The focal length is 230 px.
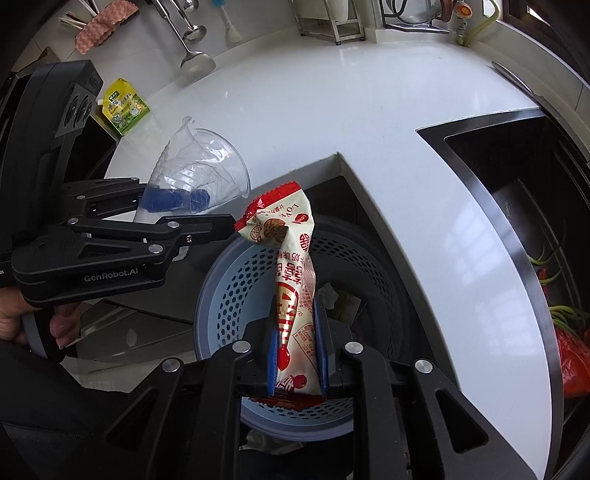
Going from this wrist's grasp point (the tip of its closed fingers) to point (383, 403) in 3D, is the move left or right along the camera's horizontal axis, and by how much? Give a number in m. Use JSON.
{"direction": "right", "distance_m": 0.023}

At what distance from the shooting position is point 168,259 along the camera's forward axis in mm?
95

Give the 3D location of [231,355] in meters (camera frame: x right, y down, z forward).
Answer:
(-0.023, 0.036, 0.071)

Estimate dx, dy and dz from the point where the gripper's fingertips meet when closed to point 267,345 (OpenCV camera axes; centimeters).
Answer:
(-1.2, -0.2, -5.0)

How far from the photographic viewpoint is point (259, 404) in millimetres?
238

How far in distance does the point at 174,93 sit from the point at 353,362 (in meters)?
0.774

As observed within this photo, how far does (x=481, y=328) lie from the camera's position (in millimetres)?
118

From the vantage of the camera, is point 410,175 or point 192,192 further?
point 410,175

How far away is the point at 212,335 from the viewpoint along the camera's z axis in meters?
0.275

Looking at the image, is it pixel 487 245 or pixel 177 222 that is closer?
pixel 177 222

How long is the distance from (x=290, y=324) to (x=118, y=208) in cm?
14.7

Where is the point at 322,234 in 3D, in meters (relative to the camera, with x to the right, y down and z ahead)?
(0.031, -0.021, 0.279)

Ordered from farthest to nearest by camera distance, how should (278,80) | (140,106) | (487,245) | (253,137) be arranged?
(140,106), (278,80), (253,137), (487,245)

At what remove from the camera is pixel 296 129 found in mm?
243

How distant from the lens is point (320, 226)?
26.5 centimetres

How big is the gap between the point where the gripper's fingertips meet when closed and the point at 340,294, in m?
0.312

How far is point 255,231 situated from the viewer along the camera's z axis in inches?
4.89

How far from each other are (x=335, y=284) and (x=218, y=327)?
239mm

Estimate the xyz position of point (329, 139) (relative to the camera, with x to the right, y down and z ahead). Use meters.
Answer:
(0.035, -0.122, 0.223)

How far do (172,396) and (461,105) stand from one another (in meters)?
0.390

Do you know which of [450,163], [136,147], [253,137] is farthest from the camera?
[136,147]

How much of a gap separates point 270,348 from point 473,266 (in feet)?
0.525

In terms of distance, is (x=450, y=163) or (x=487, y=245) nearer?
(x=487, y=245)

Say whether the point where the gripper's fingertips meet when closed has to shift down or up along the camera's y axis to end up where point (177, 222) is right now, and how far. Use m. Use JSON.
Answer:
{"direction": "up", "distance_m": 0.053}

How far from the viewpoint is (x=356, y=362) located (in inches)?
2.74

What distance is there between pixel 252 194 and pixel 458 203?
0.654 feet

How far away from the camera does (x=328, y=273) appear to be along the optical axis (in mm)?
411
